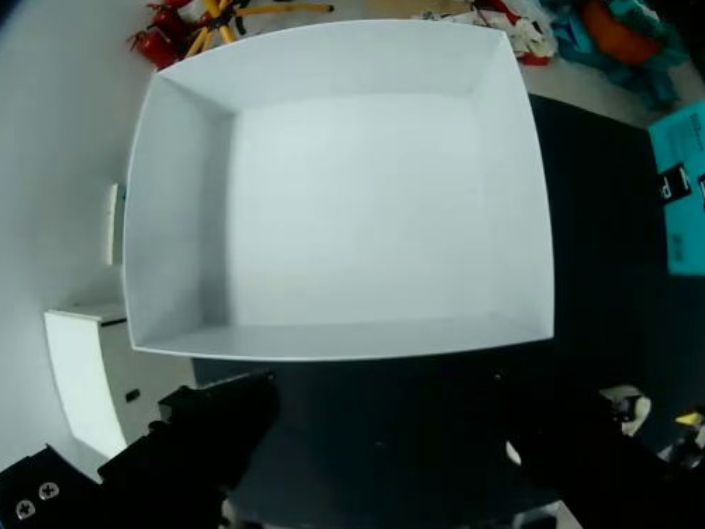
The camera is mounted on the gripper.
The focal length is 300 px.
**Question:** i need the depth for pixel (344,193)
I need it in inches.
**Answer:** 13.7 inches

**Question:** Give me the range from the camera to pixel (384,438). I need it in inches.
**Answer:** 13.4 inches

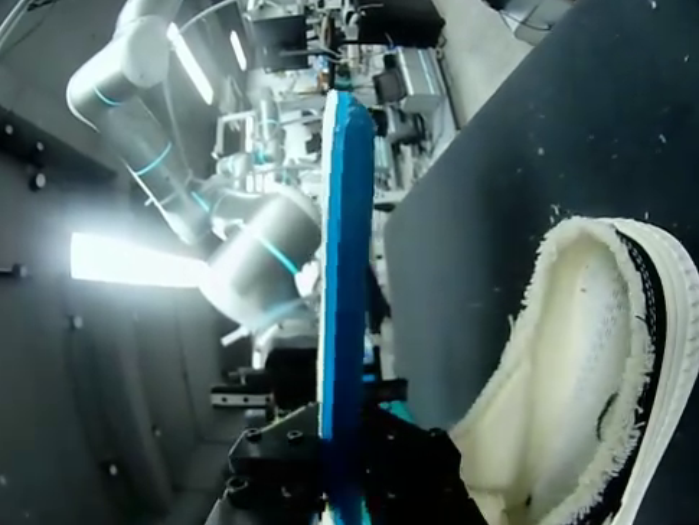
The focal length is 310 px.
**Question:** i need the depth for the shoe at (580,377)
I need it in inches.
**Answer:** 4.7 inches

**Question:** Give me the range from the camera to the insole at (345,261). I need it in inches.
**Answer:** 2.7 inches

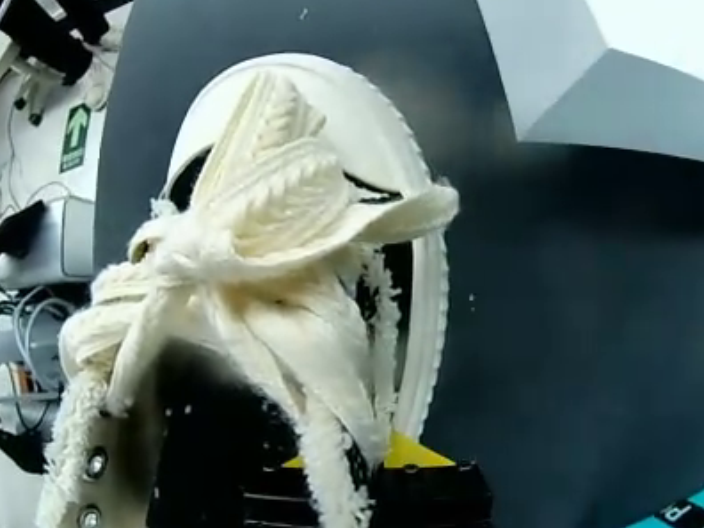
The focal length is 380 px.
**Question:** i need the depth for pixel (543,2)
I need it in inches.
**Answer:** 7.1 inches

**Question:** Give me the range from the camera to pixel (651,456). I need it in inches.
**Answer:** 9.6 inches

